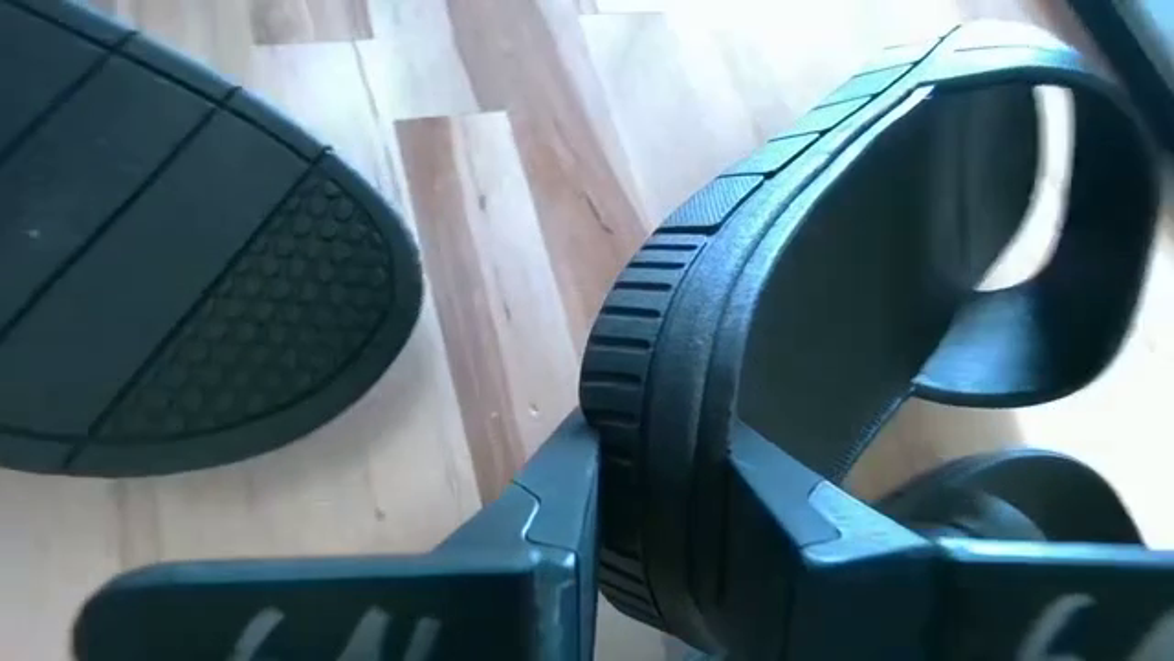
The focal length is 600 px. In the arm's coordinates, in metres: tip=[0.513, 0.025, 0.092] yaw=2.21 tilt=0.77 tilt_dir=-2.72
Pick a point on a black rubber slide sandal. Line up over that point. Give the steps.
Black rubber slide sandal: at (213, 283)
Going straight down, the gripper lands at: (654, 432)
Offset right in the picture: about -0.099 m
Offset up in the picture: about 0.043 m
Picture right, in the arm's axes = (cos(yaw), sin(yaw)) = (cos(2.21), sin(2.21)) = (-0.597, 0.803)
Picture up, in the arm's axes = (-sin(yaw), cos(yaw)) = (-0.803, -0.597)
Move = offset right * picture right + offset up * picture up = -0.099 * (-0.597, 0.803) + 0.043 * (-0.803, -0.597) = (0.025, -0.105) m
New position = tip + move = (0.513, 0.025) + (0.025, -0.105) = (0.538, -0.080) m
Length of the move = sqrt(0.025^2 + (-0.105)^2) = 0.108 m
Already lined up (within 0.02 m)? 0.108 >= 0.02, so no
